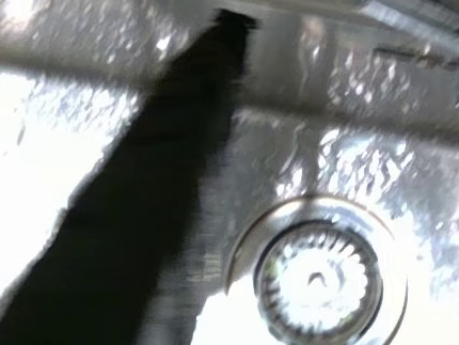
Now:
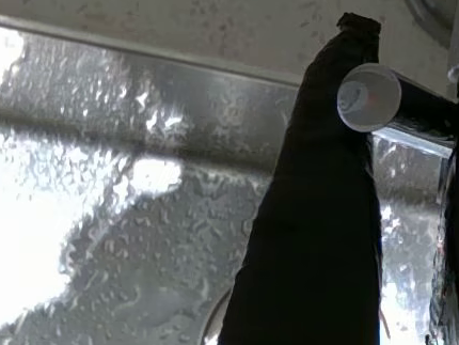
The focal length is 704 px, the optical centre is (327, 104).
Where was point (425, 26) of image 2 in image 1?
out of view
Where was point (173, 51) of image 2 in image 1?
out of view
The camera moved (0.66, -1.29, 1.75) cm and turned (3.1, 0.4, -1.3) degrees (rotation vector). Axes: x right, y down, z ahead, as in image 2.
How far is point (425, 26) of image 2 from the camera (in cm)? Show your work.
Same point in image 1: out of view, so can't triangulate
Estimated depth ≈ 22.5 cm
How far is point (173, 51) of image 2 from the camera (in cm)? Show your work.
Same point in image 1: out of view, so can't triangulate
Estimated depth ≈ 21.8 cm
